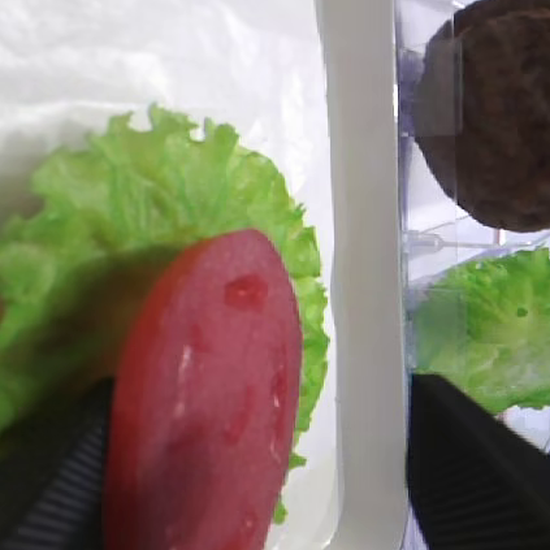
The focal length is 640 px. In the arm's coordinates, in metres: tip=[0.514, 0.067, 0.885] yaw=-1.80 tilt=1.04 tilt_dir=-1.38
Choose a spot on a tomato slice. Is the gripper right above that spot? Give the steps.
Tomato slice: at (202, 420)
Spot straight below the gripper: (236, 414)
Offset right in the image ~ -0.013 m
Offset up in the image ~ 0.002 m
Image right, in the arm's axes = (cos(yaw), sin(yaw)) = (cos(-1.80), sin(-1.80)) = (-0.227, -0.974)
Image up, in the arm's axes = (-sin(yaw), cos(yaw)) = (0.974, -0.227)
Move = offset right * image right + offset up * image up = -0.013 * (-0.227, -0.974) + 0.002 * (0.974, -0.227) = (0.005, 0.012) m
Target = tip + move = (0.514, 0.067) + (0.005, 0.012) = (0.519, 0.079) m
Distance to move = sqrt(0.005**2 + 0.012**2) = 0.013 m
Lined up (within 0.02 m)? 0.013 < 0.02, so yes
